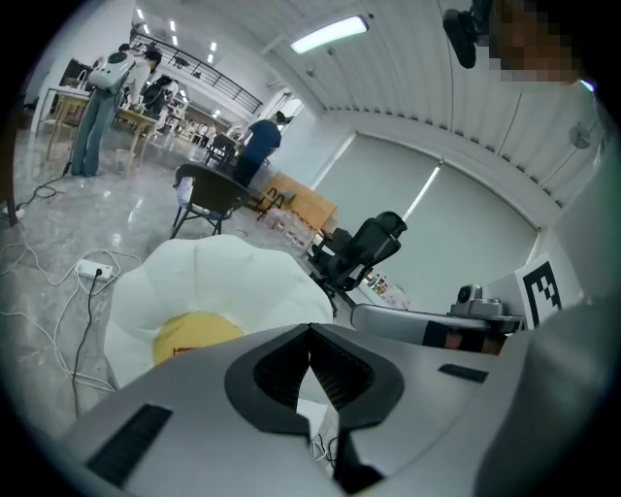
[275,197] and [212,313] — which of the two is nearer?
[212,313]

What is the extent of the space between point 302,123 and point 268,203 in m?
2.562

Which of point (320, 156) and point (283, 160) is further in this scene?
point (283, 160)

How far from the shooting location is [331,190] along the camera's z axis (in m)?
2.571

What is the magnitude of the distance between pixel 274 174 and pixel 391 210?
9.127ft

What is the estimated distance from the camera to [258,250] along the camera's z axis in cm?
65.6

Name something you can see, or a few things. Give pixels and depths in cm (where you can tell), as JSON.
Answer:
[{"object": "seat", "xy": [217, 277], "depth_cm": 54.6}, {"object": "book", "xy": [179, 350]}]

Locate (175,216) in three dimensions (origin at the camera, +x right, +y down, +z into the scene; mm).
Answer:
(-1349, -326, 1154)

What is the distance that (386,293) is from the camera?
5.607 feet

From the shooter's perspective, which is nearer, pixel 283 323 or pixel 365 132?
pixel 283 323

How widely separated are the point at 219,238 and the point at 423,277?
7.101ft

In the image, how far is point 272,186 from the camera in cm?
322.0

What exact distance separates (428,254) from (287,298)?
1.942 meters

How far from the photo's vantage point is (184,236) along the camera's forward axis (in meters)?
1.068

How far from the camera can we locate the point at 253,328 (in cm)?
56.1

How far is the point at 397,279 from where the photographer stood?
1778 millimetres

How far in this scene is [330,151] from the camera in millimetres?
2610

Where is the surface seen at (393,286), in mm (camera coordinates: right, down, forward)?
(1094, 489, 1719)
